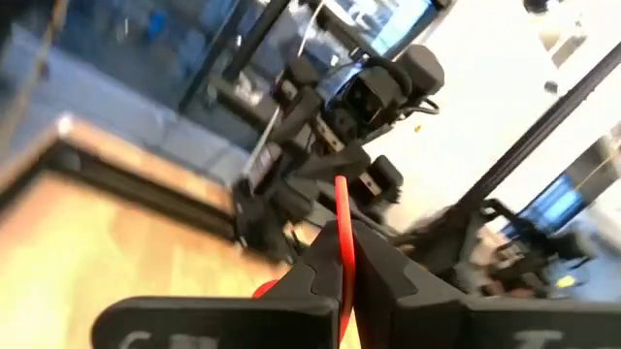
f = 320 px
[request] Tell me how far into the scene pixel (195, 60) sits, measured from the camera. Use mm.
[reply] It's 2818 mm away.
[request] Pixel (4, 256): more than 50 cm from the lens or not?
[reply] No
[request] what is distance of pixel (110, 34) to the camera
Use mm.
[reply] I'd estimate 2619 mm.
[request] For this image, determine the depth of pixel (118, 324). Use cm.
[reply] It's roughly 3.6 cm from the lens.
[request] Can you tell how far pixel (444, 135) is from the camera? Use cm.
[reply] About 301.6 cm.
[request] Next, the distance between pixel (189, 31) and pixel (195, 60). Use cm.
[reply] Close to 24.1 cm.
